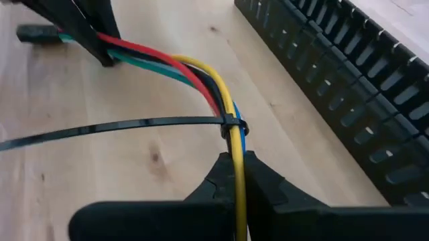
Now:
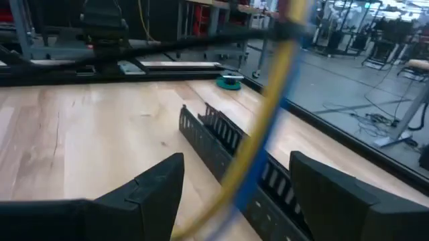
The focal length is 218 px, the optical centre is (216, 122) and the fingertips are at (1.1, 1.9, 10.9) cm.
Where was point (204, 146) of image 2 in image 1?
[280, 33]
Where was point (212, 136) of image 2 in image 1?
[304, 15]
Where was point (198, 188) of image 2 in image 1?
[272, 102]
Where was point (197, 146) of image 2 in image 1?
[267, 33]
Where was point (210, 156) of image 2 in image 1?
[290, 50]
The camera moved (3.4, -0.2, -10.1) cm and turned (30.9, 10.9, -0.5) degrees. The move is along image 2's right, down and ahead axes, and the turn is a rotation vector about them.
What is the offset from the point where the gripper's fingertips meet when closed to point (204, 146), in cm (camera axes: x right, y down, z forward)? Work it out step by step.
In image 1: (280, 33)
Lens distortion: small
With the camera's turn undone = (280, 33) rotated by (-30.9, -10.9, 0.5) degrees = (234, 157)
Shift in x = 234 - 204 = 30 px
Pixels from centre = 234 - 216 = 18 px
Depth = (focal length * move right - pixels from centre * move ahead) / shift = (218 * 3.4 - 18 * (-10.1)) / 30 = (741.2 - (-181.8)) / 30 = 923 / 30 = 30.8 cm
Right of the camera = (x - centre x) * depth / focal length = (204 - 216) * 30.8 / 218 = -1.7 cm
Down from the camera = (y - centre y) * depth / focal length = (146 - 122) * 30.8 / 218 = 3.4 cm
From the fingertips = (right, down, depth) - fingertips = (-1.7, 3.4, 30.8) - (1.1, 1.9, 10.9) = (-2.8, 1.5, 19.9) cm
Between the fingers? no
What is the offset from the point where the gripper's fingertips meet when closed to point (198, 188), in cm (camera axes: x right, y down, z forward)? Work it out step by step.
In image 1: (272, 102)
Lens distortion: small
With the camera's turn undone = (272, 102) rotated by (-30.9, -10.9, 0.5) degrees = (231, 226)
Shift in y = 226 - 188 = 38 px
Pixels from centre = 226 - 122 = 104 px
Depth = (focal length * move down - pixels from centre * move ahead) / shift = (218 * (-0.2) - 104 * (-10.1)) / 38 = (-43.6 - (-1050.4)) / 38 = 1006.8 / 38 = 26.5 cm
Right of the camera = (x - centre x) * depth / focal length = (198 - 216) * 26.5 / 218 = -2.2 cm
Down from the camera = (y - centre y) * depth / focal length = (188 - 122) * 26.5 / 218 = 8.0 cm
From the fingertips = (right, down, depth) - fingertips = (-2.2, 8.0, 26.5) - (1.1, 1.9, 10.9) = (-3.3, 6.1, 15.6) cm
Between the fingers? no
